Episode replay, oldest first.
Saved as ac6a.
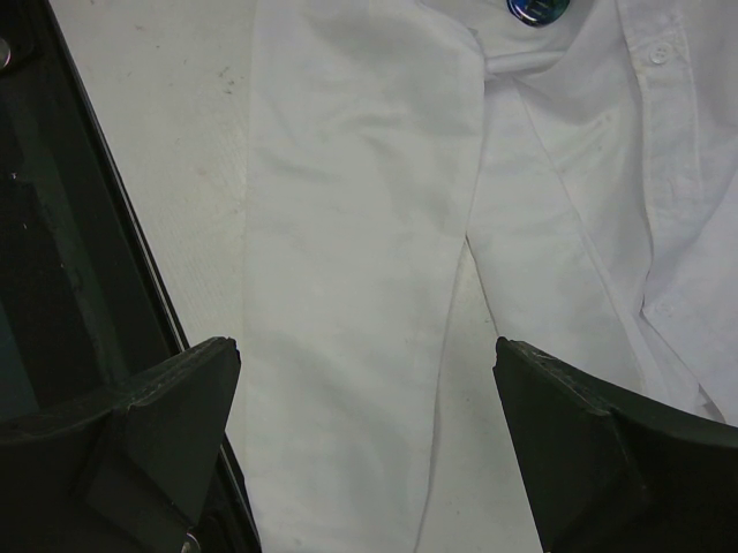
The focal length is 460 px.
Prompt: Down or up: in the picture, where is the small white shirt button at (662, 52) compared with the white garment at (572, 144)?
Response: Up

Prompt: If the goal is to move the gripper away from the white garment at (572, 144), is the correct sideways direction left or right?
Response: Left

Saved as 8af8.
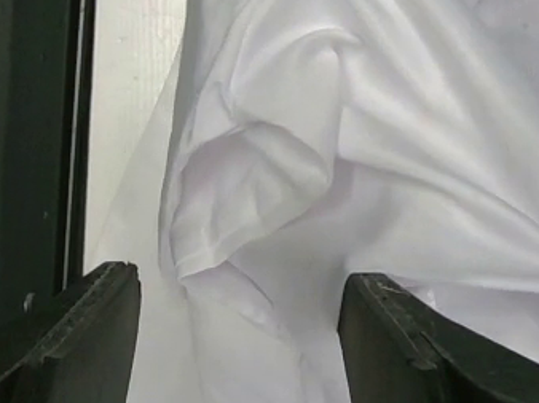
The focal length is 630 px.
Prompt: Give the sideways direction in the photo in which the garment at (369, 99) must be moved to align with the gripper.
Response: Left

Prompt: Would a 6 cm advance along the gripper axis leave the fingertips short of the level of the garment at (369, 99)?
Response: No

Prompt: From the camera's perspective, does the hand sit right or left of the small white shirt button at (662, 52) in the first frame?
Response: Left

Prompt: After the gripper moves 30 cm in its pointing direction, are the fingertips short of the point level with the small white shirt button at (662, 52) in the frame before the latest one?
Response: No

